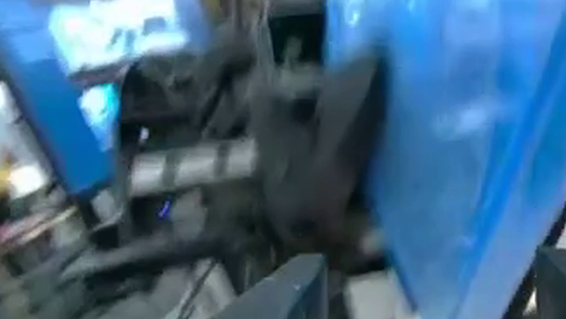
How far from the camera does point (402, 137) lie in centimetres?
17.3

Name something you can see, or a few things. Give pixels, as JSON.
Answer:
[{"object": "blue case", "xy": [509, 73]}]

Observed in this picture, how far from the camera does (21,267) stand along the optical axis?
14.771 ft

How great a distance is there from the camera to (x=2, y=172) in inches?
177.49

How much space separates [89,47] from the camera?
1.111 m

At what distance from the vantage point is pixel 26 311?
14.671 feet

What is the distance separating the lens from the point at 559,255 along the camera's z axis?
9.3cm

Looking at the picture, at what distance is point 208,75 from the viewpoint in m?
0.333

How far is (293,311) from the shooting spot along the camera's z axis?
8.0cm

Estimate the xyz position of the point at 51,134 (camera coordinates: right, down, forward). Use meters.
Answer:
(-0.391, -0.043, 1.036)
